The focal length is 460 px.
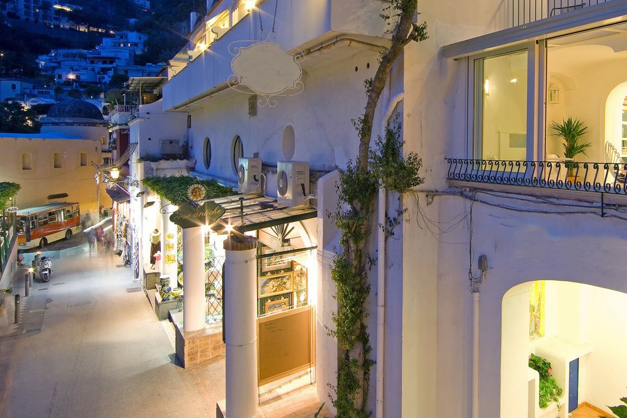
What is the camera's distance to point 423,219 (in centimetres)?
741

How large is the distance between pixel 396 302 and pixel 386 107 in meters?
3.18

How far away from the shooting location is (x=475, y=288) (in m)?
7.09

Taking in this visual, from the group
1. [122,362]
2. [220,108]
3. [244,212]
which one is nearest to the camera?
[244,212]

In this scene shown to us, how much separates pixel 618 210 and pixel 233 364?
6964 millimetres

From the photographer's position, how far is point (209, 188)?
1349cm

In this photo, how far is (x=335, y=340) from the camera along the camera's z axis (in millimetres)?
8838

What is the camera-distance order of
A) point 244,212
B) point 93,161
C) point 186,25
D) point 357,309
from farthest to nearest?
point 186,25 → point 93,161 → point 244,212 → point 357,309

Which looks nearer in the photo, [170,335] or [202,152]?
[170,335]

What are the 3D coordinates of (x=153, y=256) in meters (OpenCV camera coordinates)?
(-5.48, 1.57, 18.45)

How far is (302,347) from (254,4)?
725 centimetres

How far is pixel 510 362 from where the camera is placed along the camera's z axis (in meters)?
6.92

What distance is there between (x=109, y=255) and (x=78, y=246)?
146 inches

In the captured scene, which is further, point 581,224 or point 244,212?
point 244,212

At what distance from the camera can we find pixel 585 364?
8.91 m

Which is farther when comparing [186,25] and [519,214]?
[186,25]

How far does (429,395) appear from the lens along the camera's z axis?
788cm

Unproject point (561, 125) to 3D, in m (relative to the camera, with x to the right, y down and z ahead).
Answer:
(5.83, -1.92, 9.72)

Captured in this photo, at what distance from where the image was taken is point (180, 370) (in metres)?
12.4

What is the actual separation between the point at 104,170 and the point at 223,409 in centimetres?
2216

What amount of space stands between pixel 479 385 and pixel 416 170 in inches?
140

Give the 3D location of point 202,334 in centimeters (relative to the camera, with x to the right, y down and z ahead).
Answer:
(-253, 298, 1261)

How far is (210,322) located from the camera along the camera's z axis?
43.6 ft
